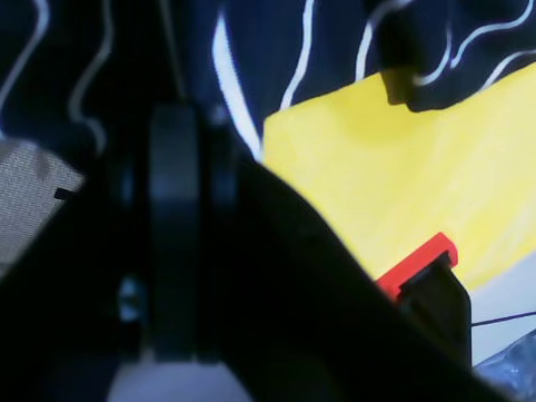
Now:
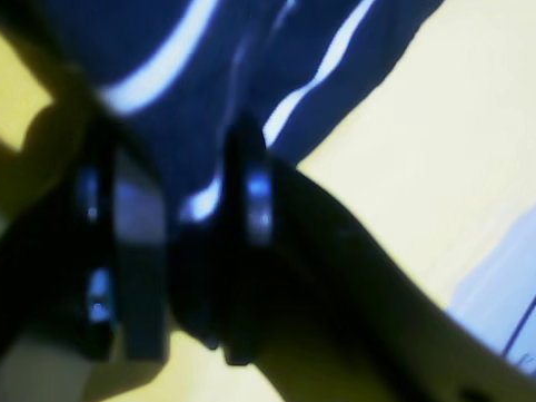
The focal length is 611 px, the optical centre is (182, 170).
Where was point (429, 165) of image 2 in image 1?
out of view
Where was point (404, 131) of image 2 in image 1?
out of view
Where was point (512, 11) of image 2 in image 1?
out of view
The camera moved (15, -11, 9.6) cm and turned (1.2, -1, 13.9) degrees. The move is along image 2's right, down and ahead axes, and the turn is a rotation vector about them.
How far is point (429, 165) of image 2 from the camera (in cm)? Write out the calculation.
In image 1: out of view, so can't triangulate
Depth by eye ≈ 19.5 cm
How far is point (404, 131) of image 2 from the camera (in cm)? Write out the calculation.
In image 1: out of view, so can't triangulate
Depth by eye ≈ 17.7 cm
